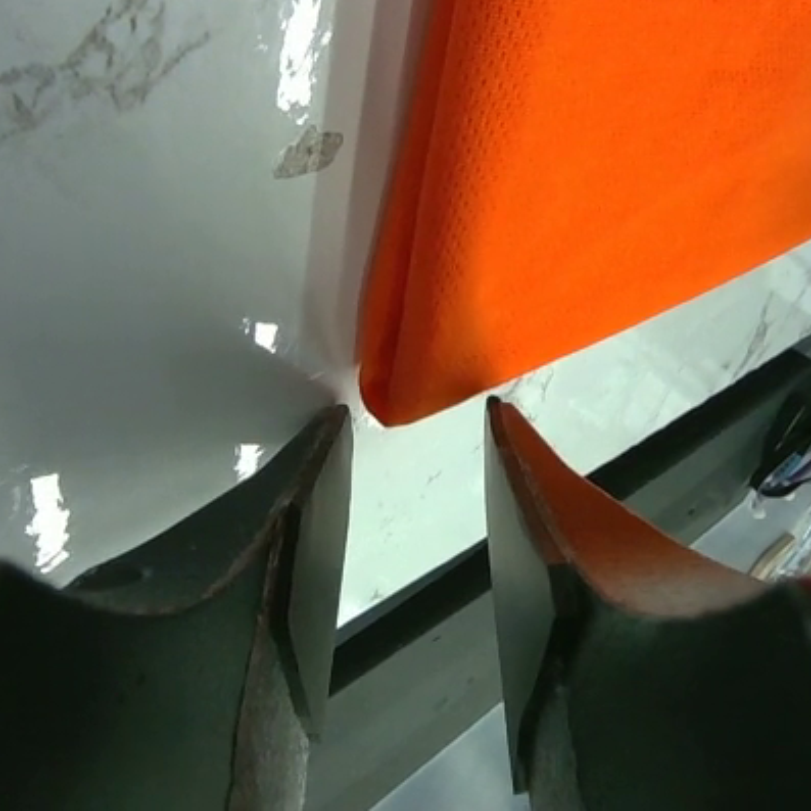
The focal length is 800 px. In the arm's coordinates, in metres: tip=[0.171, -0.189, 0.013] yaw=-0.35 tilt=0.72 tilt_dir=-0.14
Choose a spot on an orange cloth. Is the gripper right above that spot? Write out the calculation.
Orange cloth: pixel (705, 35)
Where the gripper would land: (411, 424)
Error right in the image ≈ 0.062 m
Error up in the image ≈ 0.058 m
Image right, in the arm's axes = (cos(yaw), sin(yaw)) = (cos(-0.35), sin(-0.35)) = (0.939, -0.343)
Image up, in the arm's axes = (-sin(yaw), cos(yaw)) = (0.343, 0.939)
Move = error right × image right + error up × image up = 0.062 × (0.939, -0.343) + 0.058 × (0.343, 0.939) = (0.078, 0.033) m
Goal = tip + move = (0.171, -0.189) + (0.078, 0.033) = (0.249, -0.156) m
Distance to move = √(0.078² + 0.033²) = 0.085 m
Lined up (within 0.02 m)? 0.085 ≥ 0.02, so no
